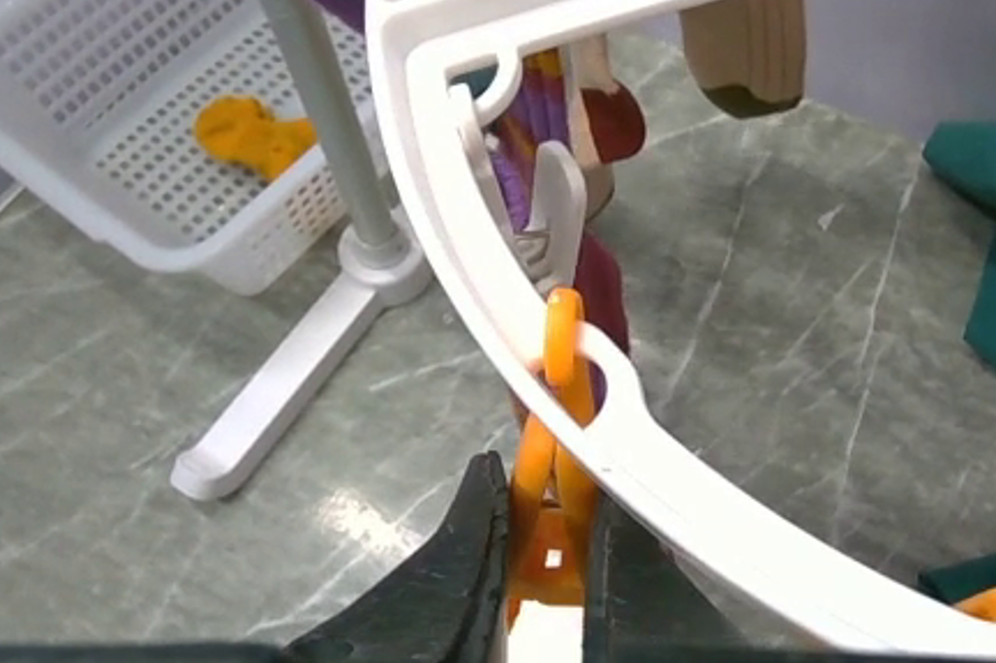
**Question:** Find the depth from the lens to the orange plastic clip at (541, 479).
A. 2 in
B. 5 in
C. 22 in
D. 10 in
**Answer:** B.

